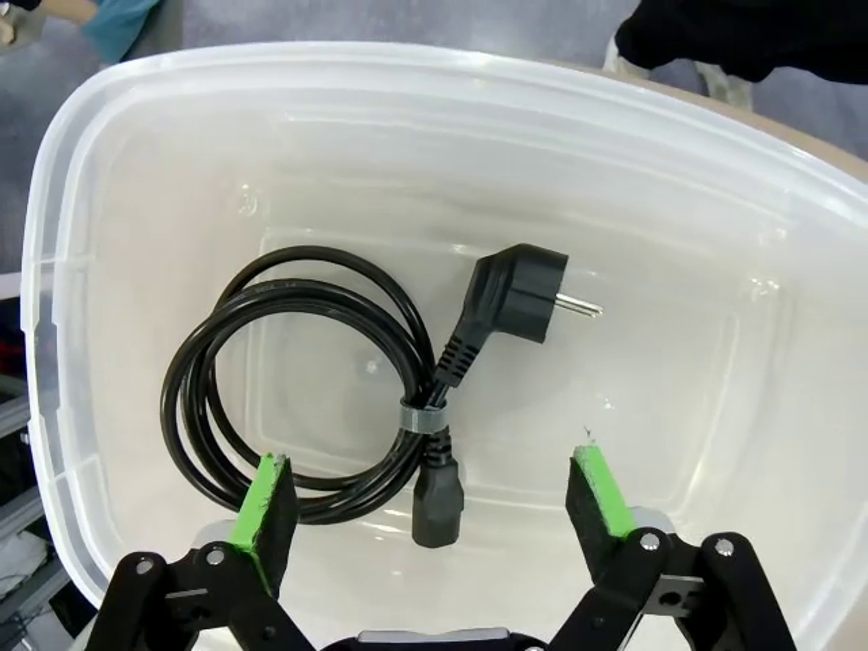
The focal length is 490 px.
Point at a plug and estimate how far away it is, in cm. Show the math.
Pixel: (513, 294)
Edges: (477, 262), (514, 336)
Apparent size = sqrt((514 - 477)^2 + (336 - 262)^2) = 83 px
Real size: about 3.2 cm
Depth = focal length * real size / apparent size = 490 * 3.2 / 83 = 18.9 cm
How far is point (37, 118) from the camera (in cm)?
111.7
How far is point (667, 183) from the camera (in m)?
0.150
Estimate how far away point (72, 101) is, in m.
0.111
